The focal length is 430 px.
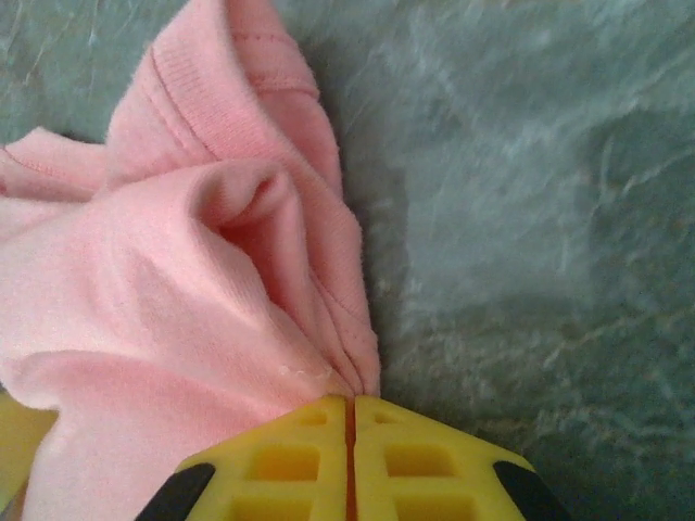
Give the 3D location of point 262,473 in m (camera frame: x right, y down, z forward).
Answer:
(-0.015, 0.035, 0.069)

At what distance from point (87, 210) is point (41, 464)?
8.8cm

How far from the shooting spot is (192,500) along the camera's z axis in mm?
55

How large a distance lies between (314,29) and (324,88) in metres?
0.012

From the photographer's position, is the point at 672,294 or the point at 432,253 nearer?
the point at 672,294

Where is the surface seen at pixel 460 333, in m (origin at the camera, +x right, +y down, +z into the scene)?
(0.021, 0.015, 0.081)

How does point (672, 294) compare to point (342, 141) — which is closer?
point (672, 294)

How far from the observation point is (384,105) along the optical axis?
0.273 feet

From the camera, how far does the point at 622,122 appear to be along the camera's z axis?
6.2 centimetres

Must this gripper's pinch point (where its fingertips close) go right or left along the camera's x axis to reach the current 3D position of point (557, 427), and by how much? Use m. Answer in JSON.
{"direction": "right", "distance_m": 0.036}

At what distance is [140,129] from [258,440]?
6.9cm

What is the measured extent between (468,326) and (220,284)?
47mm

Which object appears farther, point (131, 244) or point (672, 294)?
point (131, 244)

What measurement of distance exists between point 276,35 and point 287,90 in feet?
0.036

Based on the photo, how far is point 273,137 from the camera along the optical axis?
0.270 feet

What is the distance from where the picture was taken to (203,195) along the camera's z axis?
78 millimetres

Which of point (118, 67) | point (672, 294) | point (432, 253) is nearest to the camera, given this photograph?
point (672, 294)

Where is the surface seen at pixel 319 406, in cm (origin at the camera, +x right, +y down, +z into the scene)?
(-0.6, 2.9, 8.4)

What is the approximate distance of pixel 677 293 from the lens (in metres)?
0.062

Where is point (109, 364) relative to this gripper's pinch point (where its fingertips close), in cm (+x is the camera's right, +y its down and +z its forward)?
(-6.4, -0.7, 1.7)

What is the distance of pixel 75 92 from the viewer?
0.149 m

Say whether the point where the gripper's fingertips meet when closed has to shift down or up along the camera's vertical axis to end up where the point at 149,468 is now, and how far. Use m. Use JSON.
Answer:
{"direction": "down", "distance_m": 0.019}

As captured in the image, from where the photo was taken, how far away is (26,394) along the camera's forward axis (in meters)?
0.128

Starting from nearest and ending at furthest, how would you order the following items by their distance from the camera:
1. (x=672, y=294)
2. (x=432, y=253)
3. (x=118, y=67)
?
(x=672, y=294)
(x=432, y=253)
(x=118, y=67)

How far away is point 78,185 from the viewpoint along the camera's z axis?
14.1cm

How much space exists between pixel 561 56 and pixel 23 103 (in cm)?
20.2

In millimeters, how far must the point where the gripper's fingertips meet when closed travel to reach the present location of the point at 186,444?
42
